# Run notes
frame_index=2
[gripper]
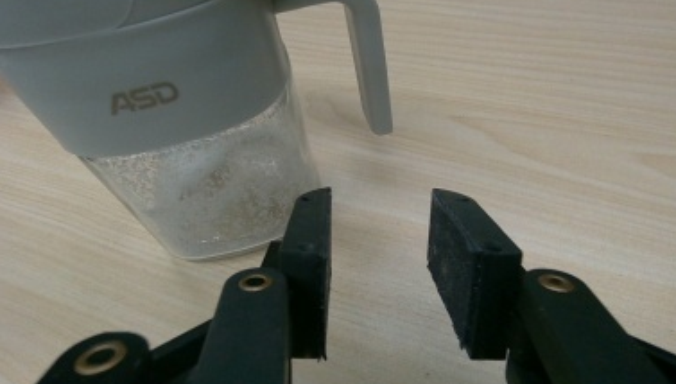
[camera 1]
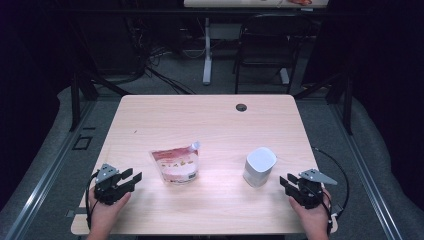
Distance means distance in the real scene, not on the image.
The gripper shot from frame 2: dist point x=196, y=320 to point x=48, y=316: 0.06 m
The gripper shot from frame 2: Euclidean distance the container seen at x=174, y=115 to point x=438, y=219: 0.08 m
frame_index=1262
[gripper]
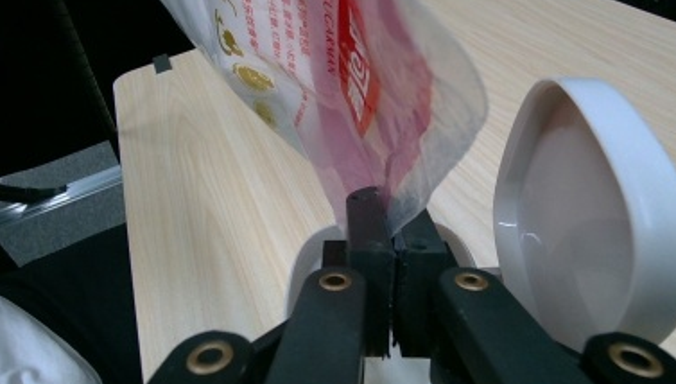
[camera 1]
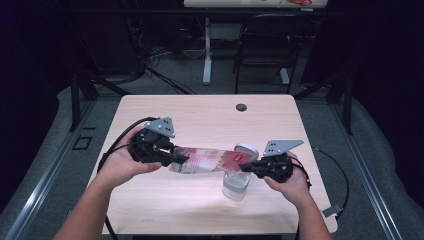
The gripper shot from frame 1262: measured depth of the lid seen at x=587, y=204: 0.10 m
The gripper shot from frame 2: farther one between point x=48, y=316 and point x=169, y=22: point x=48, y=316
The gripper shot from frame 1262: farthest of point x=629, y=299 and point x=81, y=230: point x=81, y=230
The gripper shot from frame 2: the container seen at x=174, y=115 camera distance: 0.11 m
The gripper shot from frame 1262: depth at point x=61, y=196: 1.29 m
